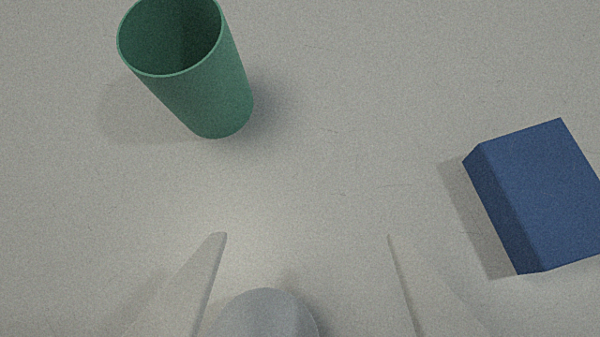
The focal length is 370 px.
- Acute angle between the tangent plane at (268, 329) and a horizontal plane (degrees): 25
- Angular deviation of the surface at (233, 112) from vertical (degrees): 2
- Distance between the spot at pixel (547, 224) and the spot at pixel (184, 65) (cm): 23
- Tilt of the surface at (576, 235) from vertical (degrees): 90
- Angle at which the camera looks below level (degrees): 70
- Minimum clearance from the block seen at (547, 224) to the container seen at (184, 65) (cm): 14
